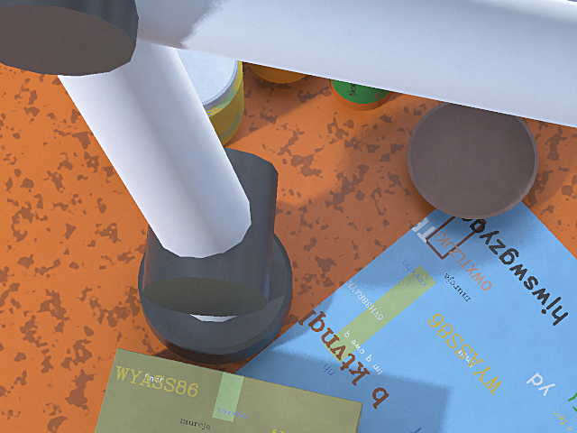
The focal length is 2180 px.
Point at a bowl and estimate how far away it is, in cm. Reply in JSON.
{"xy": [471, 160], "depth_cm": 175.2}
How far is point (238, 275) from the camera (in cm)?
153.5
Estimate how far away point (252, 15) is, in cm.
117.7
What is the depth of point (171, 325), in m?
1.67
